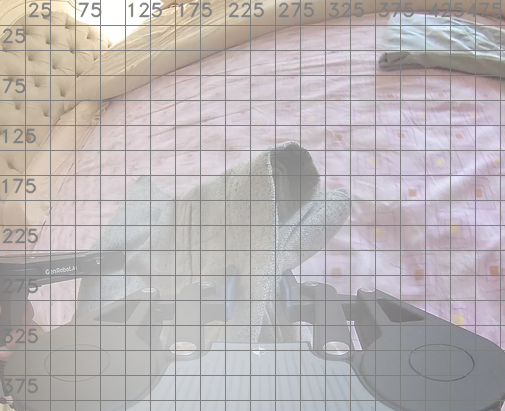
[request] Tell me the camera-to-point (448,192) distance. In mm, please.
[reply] 212
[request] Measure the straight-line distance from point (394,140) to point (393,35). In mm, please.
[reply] 263
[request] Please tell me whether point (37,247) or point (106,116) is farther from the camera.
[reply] point (106,116)
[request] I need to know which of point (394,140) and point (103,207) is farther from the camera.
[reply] point (103,207)
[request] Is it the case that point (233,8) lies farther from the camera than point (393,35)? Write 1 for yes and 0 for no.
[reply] 1
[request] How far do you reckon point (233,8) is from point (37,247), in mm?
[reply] 1034
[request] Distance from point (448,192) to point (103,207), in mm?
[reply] 582
